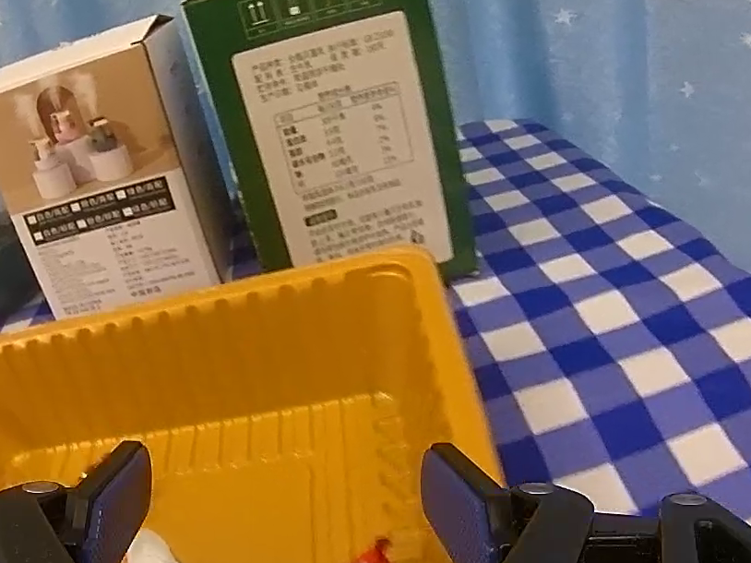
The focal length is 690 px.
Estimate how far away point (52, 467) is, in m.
0.353
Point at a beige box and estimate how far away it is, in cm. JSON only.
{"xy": [95, 141], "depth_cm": 43.8}
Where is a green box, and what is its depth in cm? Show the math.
Pixel: (321, 58)
Endpoints: (228, 150), (448, 100)
Size in the image = √((448 - 228)² + (150 - 100)²) = 226 px
True size ≈ 12.4 cm
Depth = focal length × true size / size in the image = 690 × 12.4 / 226 = 37.9 cm
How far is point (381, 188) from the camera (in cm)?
38.2
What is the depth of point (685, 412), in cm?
27.5
